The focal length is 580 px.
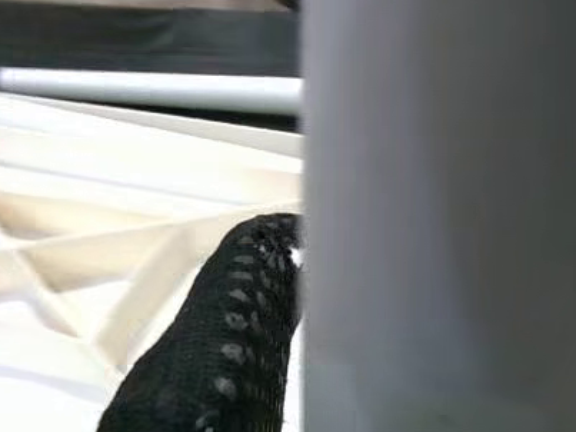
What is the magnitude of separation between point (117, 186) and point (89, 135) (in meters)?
0.05

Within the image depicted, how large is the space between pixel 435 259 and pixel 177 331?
30mm

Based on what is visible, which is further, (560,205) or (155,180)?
(155,180)

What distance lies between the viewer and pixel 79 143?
0.44m

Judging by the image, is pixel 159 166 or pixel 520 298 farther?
pixel 159 166

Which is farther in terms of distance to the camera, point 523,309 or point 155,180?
point 155,180

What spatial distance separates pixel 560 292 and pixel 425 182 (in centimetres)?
2.1

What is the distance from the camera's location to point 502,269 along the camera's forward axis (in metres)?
0.04

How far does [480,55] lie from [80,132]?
0.44 metres

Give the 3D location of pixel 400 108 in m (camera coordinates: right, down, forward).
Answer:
(0.012, -0.011, 0.059)

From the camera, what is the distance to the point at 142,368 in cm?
6.6

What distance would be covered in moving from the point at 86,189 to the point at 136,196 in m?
0.04

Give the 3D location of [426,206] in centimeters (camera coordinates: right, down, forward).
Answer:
(1.5, -0.1, 6.1)

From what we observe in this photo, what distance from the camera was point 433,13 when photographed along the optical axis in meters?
0.05

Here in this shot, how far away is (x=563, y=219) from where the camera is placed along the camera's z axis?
0.04 metres

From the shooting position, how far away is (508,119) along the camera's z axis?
3.9 centimetres

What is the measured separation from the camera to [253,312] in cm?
6.9

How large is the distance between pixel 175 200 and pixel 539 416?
14.78 inches

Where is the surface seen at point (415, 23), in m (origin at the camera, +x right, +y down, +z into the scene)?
(0.013, -0.019, 0.056)

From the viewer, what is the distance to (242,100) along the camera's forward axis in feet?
1.62

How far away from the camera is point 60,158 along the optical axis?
1.450 ft
